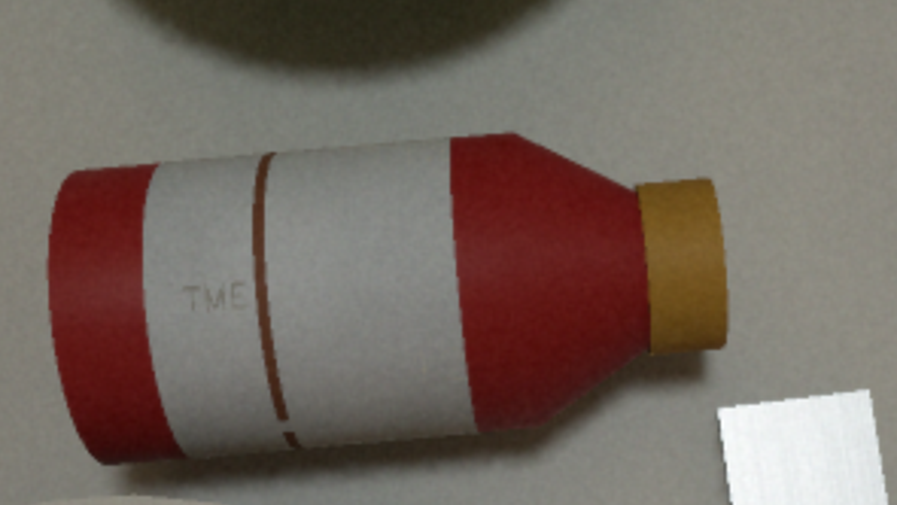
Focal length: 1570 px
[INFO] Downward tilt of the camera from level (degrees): 76
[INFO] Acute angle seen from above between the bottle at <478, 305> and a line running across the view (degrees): 4
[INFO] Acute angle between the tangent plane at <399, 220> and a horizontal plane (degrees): 13
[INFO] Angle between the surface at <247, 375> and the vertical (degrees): 51
